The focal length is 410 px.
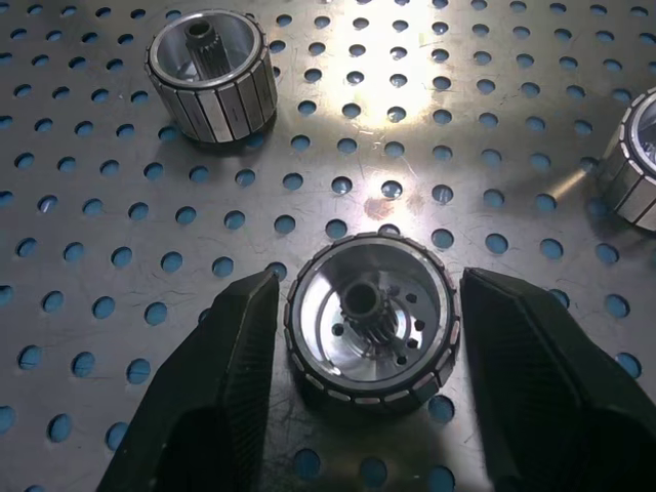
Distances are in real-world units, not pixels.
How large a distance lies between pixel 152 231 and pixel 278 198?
3.9 cm

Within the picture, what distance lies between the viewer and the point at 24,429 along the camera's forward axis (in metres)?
0.098

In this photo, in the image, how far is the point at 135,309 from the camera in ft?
0.361

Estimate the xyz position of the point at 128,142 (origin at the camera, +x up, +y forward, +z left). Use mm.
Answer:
(36, 136, 69)

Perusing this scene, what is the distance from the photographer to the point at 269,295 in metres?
0.103

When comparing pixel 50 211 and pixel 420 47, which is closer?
pixel 50 211

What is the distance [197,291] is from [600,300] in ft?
0.356

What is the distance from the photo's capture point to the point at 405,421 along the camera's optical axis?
95 millimetres

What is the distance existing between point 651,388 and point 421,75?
11.6 cm

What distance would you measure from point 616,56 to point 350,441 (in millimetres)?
158

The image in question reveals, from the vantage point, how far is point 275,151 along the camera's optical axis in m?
0.132

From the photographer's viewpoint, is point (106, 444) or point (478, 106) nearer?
point (106, 444)

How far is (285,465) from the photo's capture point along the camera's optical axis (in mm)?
91

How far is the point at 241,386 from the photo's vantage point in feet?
0.245

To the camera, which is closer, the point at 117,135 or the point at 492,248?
the point at 492,248

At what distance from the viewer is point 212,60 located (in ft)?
0.386

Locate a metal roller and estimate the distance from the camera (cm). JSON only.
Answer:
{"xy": [369, 319], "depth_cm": 8.5}

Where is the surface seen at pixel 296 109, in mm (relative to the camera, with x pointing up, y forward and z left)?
(48, 139, 11)
